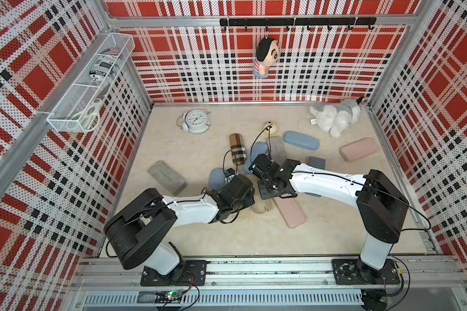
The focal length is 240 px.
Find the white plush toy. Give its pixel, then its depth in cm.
(333, 121), 106.7 cm
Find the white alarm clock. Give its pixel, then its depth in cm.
(197, 121), 110.7 cm
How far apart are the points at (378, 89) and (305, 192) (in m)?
0.84
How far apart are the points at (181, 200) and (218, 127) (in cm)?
61.9
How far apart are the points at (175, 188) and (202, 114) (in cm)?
37.9
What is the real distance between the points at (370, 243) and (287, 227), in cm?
32.1
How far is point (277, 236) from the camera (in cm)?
82.4
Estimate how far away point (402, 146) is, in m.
1.04
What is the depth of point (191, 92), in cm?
124.1
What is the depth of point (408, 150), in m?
1.00
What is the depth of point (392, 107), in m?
1.12
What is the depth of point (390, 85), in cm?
113.3
